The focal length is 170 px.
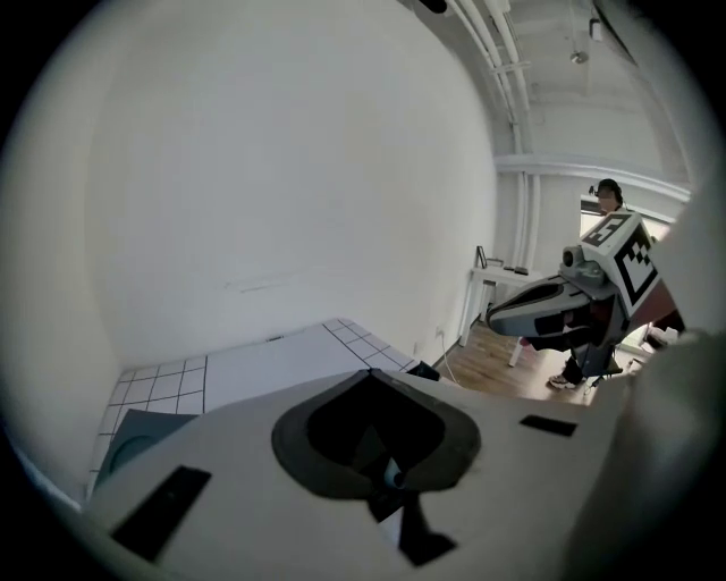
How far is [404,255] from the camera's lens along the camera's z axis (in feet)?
2.128

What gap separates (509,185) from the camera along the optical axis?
160.3 cm

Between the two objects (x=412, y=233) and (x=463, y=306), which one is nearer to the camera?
(x=412, y=233)

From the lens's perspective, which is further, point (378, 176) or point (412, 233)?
point (412, 233)

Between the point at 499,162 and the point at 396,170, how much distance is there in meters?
2.160

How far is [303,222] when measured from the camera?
375 millimetres

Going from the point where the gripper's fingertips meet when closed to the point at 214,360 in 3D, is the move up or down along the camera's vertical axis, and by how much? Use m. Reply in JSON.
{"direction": "down", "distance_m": 0.095}

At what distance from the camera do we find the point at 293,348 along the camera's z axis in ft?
1.152

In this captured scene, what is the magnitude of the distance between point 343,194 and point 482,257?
145.6 cm

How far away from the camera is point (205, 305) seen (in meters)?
0.274

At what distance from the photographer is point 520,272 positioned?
1.168 metres

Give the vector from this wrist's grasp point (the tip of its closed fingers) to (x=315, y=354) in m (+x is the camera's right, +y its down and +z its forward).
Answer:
(-0.113, 0.086, 0.231)

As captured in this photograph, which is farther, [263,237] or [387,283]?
[387,283]

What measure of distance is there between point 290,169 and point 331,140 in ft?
0.483

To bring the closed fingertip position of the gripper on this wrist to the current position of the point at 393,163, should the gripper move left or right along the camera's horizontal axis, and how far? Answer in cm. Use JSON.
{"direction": "right", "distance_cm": 8.7}

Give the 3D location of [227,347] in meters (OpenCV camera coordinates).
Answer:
(-0.311, 0.133, 0.314)

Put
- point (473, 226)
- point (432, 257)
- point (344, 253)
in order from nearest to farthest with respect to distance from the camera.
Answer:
point (344, 253) → point (432, 257) → point (473, 226)

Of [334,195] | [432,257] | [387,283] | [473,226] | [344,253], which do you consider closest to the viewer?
[334,195]

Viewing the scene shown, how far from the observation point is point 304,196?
1.183ft

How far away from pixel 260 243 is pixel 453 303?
1199 millimetres

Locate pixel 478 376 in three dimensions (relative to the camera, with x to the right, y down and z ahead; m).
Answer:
(0.887, 0.687, 1.119)

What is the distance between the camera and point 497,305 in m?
0.163

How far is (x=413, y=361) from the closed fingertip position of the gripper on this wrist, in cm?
26.2

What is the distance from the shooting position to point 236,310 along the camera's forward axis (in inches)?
12.52

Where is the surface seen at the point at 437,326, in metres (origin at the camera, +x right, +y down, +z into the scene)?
(0.458, 0.237, 1.030)

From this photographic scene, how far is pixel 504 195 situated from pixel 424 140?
6.414 ft

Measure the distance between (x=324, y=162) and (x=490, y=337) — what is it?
2103mm
